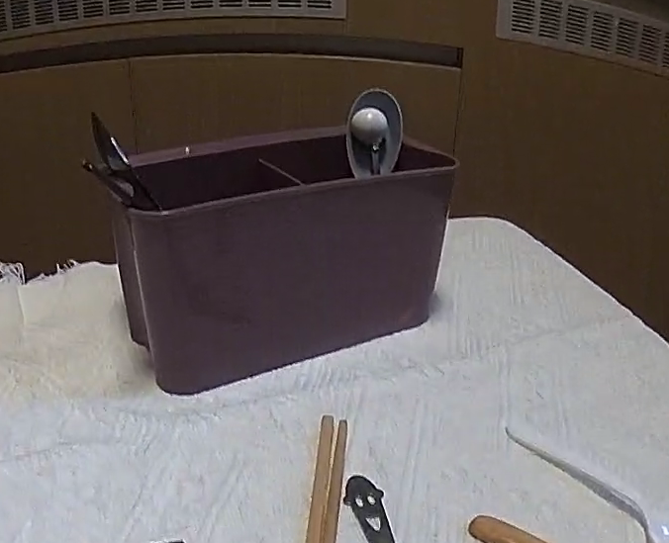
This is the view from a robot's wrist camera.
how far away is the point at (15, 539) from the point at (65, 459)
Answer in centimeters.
about 5.1 cm
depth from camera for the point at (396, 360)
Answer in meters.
about 0.350 m
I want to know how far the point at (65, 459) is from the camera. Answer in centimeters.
about 25.9 cm
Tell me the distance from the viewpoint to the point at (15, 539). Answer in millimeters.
about 214 mm
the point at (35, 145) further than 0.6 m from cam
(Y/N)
Y
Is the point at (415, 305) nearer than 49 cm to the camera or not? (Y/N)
Y
